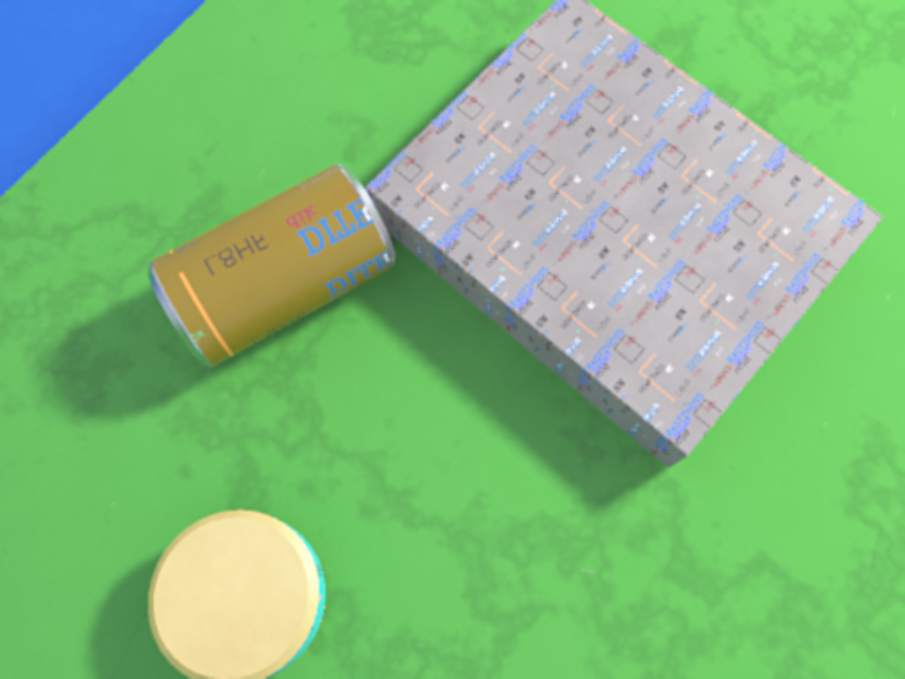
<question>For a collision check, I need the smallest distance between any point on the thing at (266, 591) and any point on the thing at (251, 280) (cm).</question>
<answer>8.0</answer>
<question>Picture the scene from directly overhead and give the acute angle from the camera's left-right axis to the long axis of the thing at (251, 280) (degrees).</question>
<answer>31</answer>
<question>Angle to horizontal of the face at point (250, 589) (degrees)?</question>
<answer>0</answer>
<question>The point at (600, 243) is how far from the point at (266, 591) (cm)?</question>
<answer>25.5</answer>
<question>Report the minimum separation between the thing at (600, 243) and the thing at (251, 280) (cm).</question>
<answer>0.4</answer>
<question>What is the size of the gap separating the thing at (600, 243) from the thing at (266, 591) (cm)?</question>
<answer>16.3</answer>
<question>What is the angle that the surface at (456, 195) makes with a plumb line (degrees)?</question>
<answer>90</answer>
